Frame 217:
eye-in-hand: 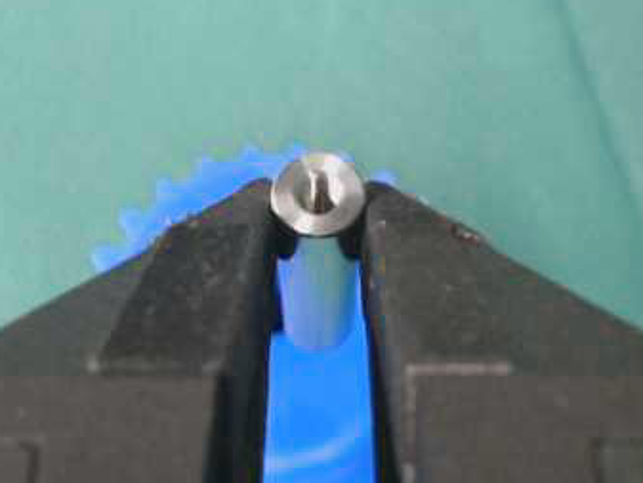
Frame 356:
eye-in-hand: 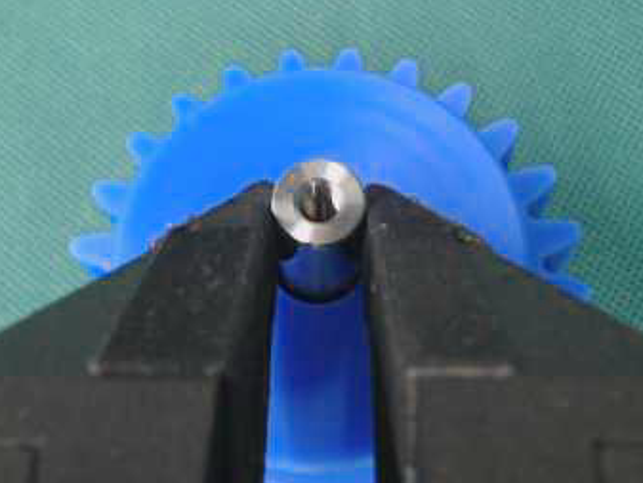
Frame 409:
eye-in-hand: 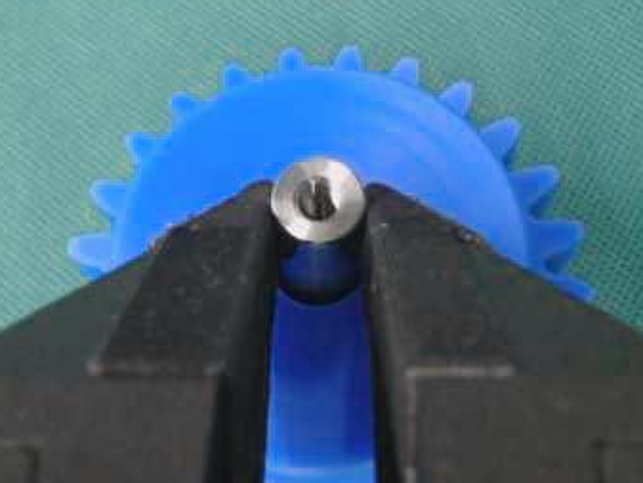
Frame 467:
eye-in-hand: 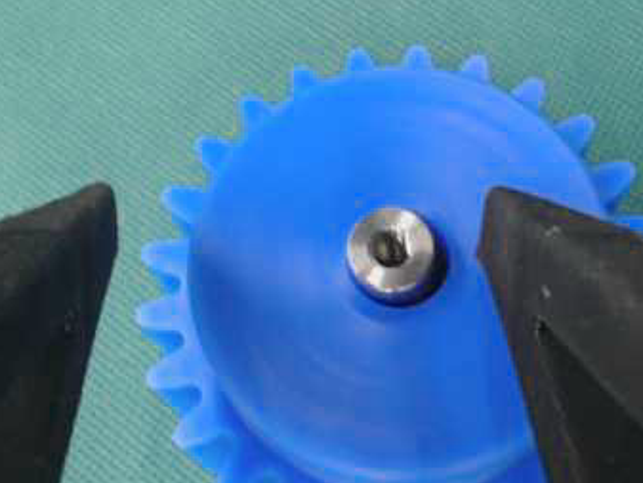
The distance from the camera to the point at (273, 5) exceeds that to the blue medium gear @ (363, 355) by 2.6 inches.
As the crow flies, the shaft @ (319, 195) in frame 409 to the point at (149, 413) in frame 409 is 2.2 inches.
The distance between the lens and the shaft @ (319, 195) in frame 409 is 5.6 inches.
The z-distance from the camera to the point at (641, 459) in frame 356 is 3.3 inches.
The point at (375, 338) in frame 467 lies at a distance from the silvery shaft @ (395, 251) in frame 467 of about 0.5 inches.
